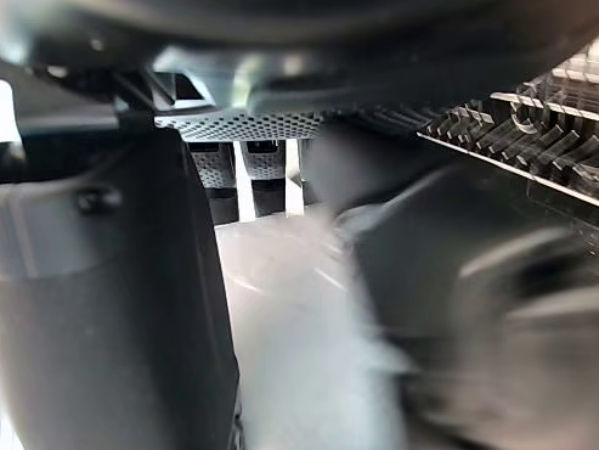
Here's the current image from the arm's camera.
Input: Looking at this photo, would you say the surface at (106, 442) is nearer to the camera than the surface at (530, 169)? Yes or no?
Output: Yes
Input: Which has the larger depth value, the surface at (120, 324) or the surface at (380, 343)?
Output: surface at (380, 343)
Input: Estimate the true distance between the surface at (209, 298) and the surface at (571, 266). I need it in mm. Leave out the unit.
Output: 69
